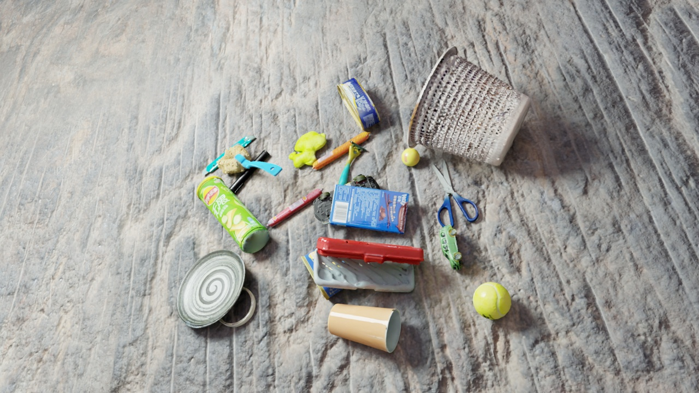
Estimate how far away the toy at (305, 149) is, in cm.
120.8
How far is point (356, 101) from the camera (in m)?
1.183
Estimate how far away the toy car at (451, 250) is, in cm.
97.5
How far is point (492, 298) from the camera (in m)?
0.860
